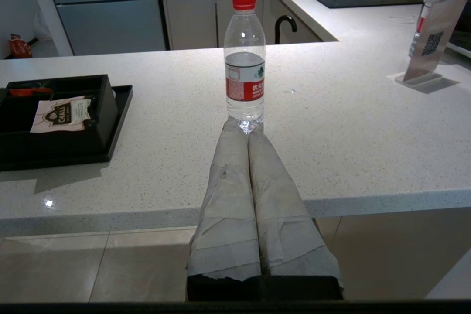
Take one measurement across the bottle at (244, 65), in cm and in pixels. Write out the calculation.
Physical size ≈ 5.8 cm
Edge pixels: (225, 65), (264, 65)
Size in the image = 264 - 225 = 39 px
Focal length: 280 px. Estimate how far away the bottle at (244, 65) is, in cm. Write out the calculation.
Depth = focal length * physical size / size in the image = 280 * 5.8 / 39 = 41.6 cm
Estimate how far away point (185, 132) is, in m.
0.494
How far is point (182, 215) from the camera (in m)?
0.370
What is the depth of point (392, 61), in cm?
70.0
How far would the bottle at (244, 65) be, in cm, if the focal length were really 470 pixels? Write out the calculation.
Depth = focal length * physical size / size in the image = 470 * 5.8 / 39 = 69.9 cm
